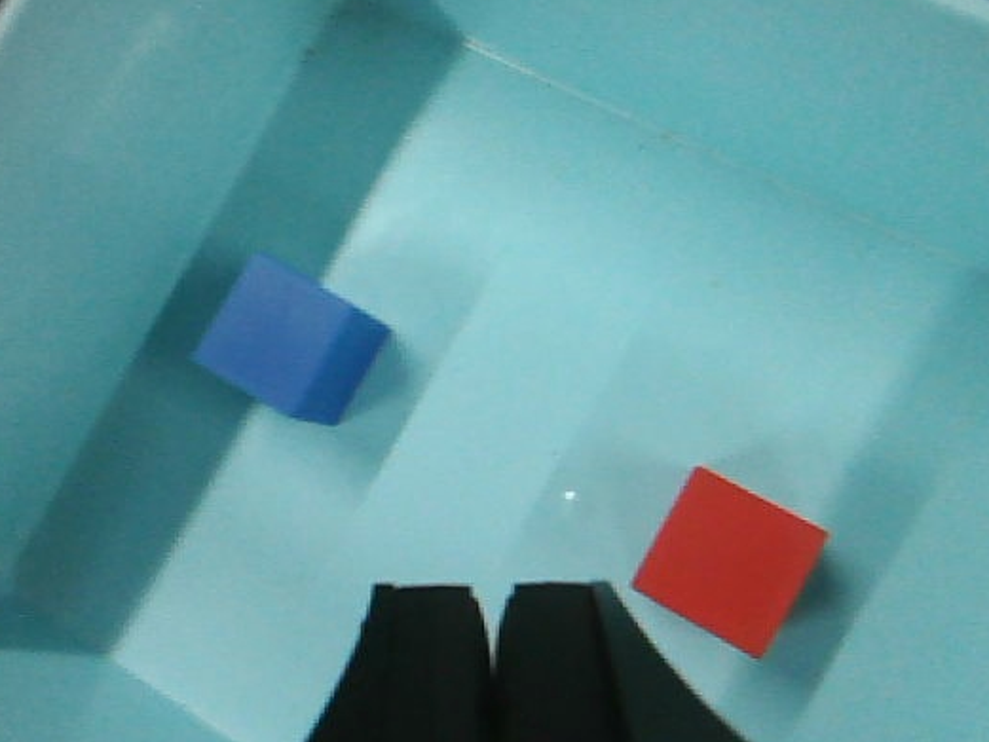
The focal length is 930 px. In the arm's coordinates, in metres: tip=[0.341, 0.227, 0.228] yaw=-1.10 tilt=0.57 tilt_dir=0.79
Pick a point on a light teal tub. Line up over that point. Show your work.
Light teal tub: pixel (701, 274)
Spot straight below the gripper: (489, 626)
Offset right in the image: about 0.035 m
Offset up in the image: about 0.095 m
Image right, in the arm's axes = (cos(yaw), sin(yaw)) = (cos(-1.10), sin(-1.10)) = (0.454, -0.891)
Image up, in the arm's axes = (-sin(yaw), cos(yaw)) = (0.891, 0.454)
Move = offset right * image right + offset up * image up = 0.035 * (0.454, -0.891) + 0.095 * (0.891, 0.454) = (0.101, 0.012) m
Target = tip + move = (0.341, 0.227) + (0.101, 0.012) = (0.442, 0.239) m
Distance to move = sqrt(0.101^2 + 0.012^2) = 0.102 m
Lined up before moving (within 0.02 m)? 0.102 >= 0.02, so no
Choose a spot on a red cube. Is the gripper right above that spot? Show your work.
Red cube: pixel (731, 556)
Spot straight below the gripper: (489, 626)
Offset right in the image: about 0.039 m
Offset up in the image: about 0.010 m
Image right, in the arm's axes = (cos(yaw), sin(yaw)) = (cos(-1.10), sin(-1.10)) = (0.454, -0.891)
Image up, in the arm's axes = (-sin(yaw), cos(yaw)) = (0.891, 0.454)
Move = offset right * image right + offset up * image up = 0.039 * (0.454, -0.891) + 0.010 * (0.891, 0.454) = (0.027, -0.030) m
Target = tip + move = (0.341, 0.227) + (0.027, -0.030) = (0.368, 0.197) m
Distance to move = sqrt(0.027^2 + (-0.030)^2) = 0.040 m
Lined up (within 0.02 m)? 0.040 >= 0.02, so no
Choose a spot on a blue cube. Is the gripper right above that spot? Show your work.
Blue cube: pixel (291, 338)
Spot straight below the gripper: (489, 626)
Offset right in the image: about -0.083 m
Offset up in the image: about 0.070 m
Image right, in the arm's axes = (cos(yaw), sin(yaw)) = (cos(-1.10), sin(-1.10)) = (0.454, -0.891)
Image up, in the arm's axes = (-sin(yaw), cos(yaw)) = (0.891, 0.454)
Move = offset right * image right + offset up * image up = -0.083 * (0.454, -0.891) + 0.070 * (0.891, 0.454) = (0.025, 0.106) m
Target = tip + move = (0.341, 0.227) + (0.025, 0.106) = (0.366, 0.333) m
Distance to move = sqrt(0.025^2 + 0.106^2) = 0.109 m
Lined up (within 0.02 m)? 0.109 >= 0.02, so no
